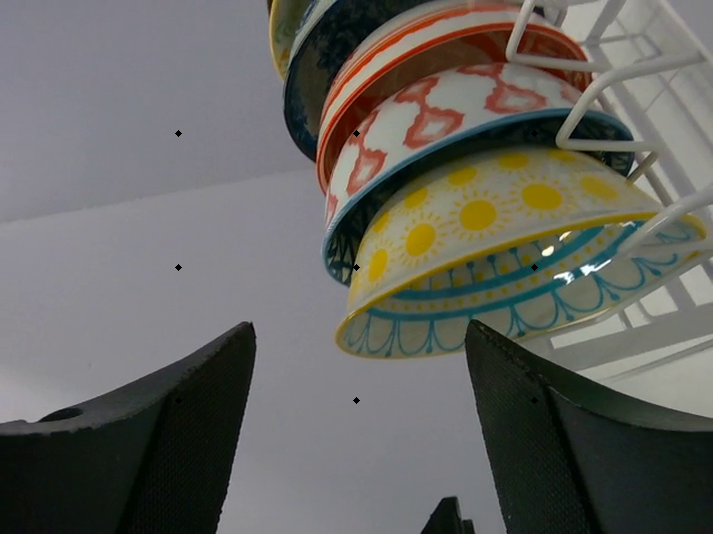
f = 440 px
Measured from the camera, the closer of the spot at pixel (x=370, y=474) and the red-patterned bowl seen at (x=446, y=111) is the red-patterned bowl seen at (x=446, y=111).
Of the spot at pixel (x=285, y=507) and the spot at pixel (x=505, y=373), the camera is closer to the spot at pixel (x=505, y=373).
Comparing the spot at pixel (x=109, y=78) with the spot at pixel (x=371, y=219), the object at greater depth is the spot at pixel (x=109, y=78).
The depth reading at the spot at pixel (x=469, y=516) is twenty-four inches.
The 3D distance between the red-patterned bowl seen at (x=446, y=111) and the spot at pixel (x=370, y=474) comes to twenty-four inches.
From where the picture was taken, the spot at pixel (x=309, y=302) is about twenty-eight inches away.
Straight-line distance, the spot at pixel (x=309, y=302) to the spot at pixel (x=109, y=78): sixteen inches.
